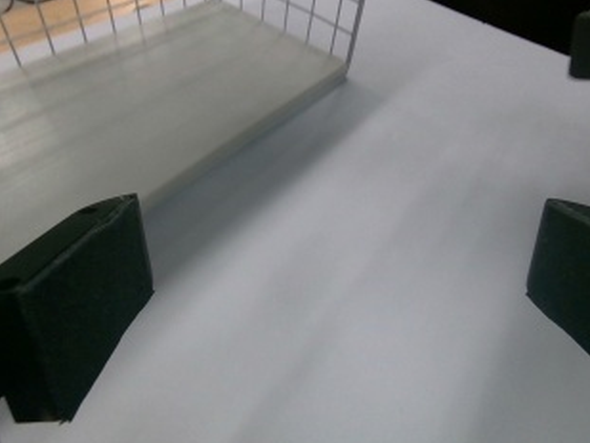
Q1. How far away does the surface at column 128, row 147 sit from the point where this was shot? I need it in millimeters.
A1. about 250 millimeters

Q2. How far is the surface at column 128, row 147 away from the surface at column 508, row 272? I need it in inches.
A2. about 9.4 inches

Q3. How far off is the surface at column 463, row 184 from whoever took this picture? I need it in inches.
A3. about 11.3 inches

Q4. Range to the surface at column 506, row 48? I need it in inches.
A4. about 17.0 inches

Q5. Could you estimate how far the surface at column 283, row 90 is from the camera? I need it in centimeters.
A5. about 30.7 centimeters

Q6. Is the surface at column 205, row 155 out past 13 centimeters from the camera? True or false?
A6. true

